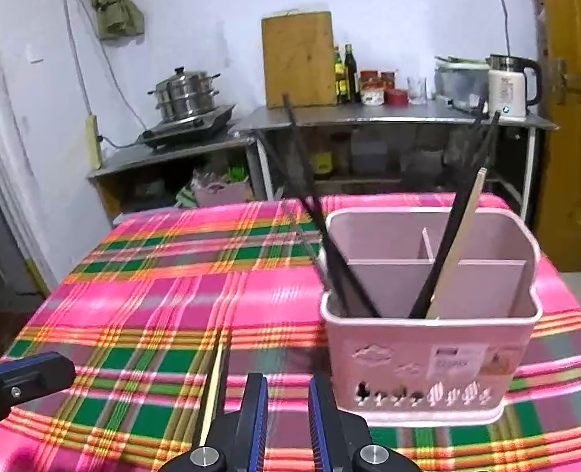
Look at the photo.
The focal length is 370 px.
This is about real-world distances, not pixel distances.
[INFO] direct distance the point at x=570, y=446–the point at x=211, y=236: 56.3 centimetres.
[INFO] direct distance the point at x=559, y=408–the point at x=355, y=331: 20.9 centimetres.
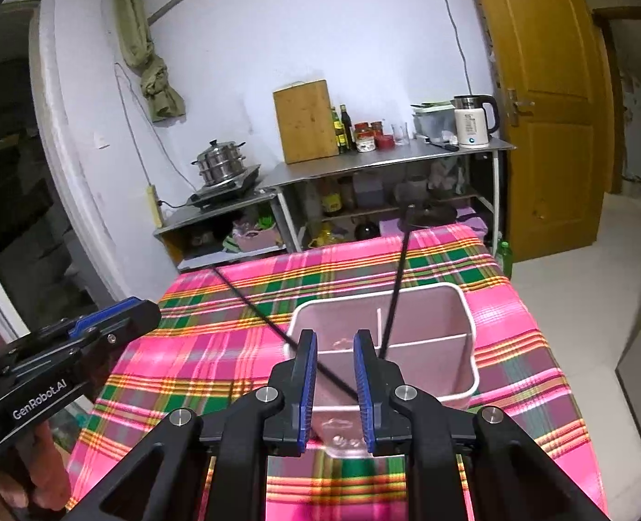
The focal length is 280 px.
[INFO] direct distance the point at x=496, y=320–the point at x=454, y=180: 127.1 centimetres.
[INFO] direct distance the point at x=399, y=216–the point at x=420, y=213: 17.9 centimetres.
